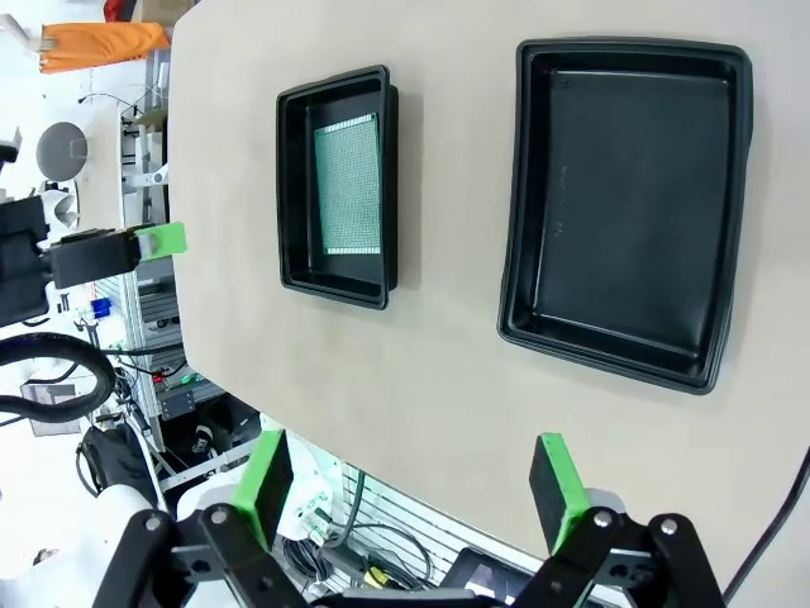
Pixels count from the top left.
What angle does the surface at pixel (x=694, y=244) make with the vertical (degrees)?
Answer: 87 degrees
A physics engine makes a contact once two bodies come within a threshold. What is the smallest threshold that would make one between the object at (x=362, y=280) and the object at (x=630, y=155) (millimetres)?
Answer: 98 millimeters
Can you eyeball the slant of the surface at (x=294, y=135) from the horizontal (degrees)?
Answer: 81 degrees
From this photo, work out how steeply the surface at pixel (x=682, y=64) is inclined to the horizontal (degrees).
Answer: 77 degrees
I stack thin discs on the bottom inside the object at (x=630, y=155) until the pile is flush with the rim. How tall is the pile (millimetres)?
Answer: 31 millimeters
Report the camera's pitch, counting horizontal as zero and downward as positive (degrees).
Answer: 48 degrees
